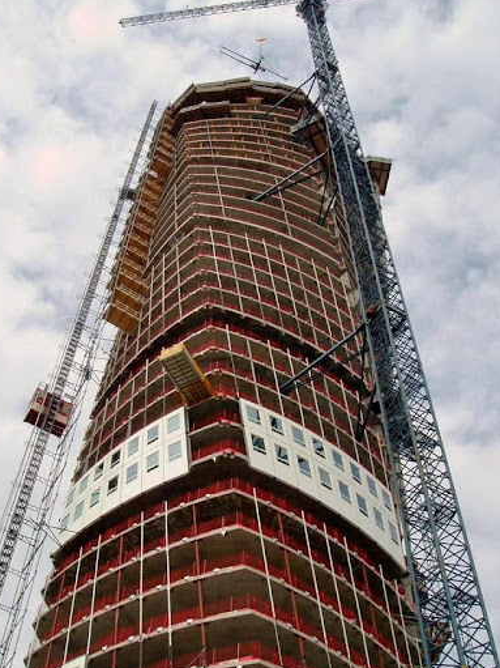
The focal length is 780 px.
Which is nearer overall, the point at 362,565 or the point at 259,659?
the point at 259,659

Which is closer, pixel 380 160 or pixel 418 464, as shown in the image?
pixel 418 464

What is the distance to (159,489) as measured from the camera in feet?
129

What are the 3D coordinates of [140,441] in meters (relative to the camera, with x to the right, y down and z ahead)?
(-5.96, 5.81, 41.95)

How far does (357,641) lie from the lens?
34649 mm

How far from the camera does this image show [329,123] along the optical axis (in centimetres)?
6580

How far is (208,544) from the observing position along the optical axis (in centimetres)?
3561

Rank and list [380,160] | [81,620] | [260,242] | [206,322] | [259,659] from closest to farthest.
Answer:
[259,659], [81,620], [206,322], [260,242], [380,160]

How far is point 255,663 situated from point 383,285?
3142 centimetres

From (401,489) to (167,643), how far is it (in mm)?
19080

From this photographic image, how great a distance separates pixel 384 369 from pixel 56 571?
22248 mm

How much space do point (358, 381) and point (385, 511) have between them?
35.8 ft

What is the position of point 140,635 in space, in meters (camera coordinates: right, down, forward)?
(-4.59, 12.64, 32.21)

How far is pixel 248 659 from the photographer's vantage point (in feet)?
98.3

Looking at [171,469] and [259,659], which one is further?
[171,469]

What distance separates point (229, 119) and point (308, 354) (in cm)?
3628

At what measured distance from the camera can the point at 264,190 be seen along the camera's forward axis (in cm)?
6468

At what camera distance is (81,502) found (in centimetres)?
4261

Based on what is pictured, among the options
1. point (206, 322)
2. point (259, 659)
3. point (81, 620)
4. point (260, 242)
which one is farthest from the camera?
point (260, 242)

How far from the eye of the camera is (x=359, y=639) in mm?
34622

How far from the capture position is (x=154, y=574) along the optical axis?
3624cm

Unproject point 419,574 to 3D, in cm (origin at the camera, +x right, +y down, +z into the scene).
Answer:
(889, 1259, 4068)

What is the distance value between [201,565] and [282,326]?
19.4 m
